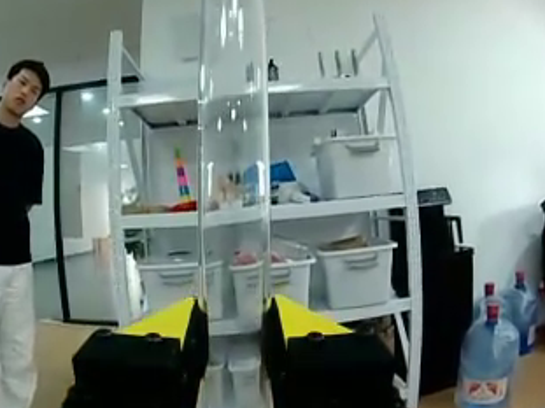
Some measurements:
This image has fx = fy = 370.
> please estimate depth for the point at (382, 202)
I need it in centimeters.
135.7 cm
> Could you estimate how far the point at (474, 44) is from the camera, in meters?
1.874 m
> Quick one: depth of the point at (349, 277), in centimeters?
133.2 cm
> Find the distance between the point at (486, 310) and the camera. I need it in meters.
1.355 m
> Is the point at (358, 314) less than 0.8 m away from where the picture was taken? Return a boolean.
false
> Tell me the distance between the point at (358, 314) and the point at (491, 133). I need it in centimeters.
136.2 cm
